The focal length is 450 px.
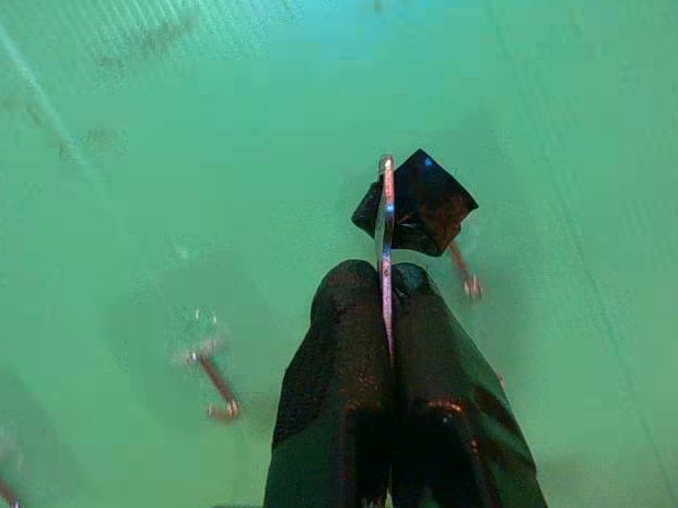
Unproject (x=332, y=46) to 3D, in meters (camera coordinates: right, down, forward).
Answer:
(-0.002, -0.058, 0.125)

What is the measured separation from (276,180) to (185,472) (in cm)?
10.6

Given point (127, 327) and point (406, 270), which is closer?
point (406, 270)

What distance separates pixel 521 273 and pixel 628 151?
4.8cm

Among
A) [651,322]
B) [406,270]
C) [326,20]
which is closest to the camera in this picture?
[406,270]

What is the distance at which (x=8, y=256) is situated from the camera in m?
0.137

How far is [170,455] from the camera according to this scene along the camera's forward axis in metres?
0.154

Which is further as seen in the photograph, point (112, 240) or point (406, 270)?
point (112, 240)

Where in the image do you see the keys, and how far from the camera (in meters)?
[411, 202], 0.104 meters

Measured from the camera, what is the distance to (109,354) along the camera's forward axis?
14.5cm

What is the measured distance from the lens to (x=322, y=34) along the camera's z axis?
12.4 cm

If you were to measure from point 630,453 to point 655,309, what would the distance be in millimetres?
53

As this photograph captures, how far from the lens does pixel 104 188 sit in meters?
0.134

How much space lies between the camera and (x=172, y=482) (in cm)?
15.6

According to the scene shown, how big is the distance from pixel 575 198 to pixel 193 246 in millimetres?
118

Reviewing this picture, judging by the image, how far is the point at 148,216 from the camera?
13.5 cm

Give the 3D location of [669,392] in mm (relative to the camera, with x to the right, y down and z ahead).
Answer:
(112, 47, 150)

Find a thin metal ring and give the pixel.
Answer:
[384,237]

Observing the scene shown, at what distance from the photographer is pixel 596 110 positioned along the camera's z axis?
12.9 cm
